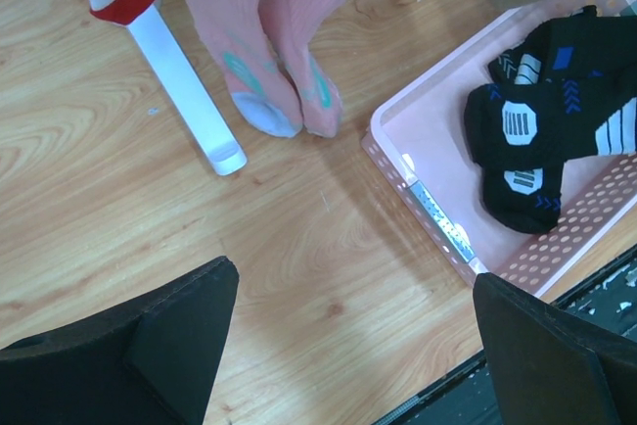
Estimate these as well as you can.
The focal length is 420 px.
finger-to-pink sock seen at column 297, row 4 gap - 0.15m
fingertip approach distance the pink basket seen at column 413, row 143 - 0.25m
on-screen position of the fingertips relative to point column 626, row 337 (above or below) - above
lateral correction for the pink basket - right
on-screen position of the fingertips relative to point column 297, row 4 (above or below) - below
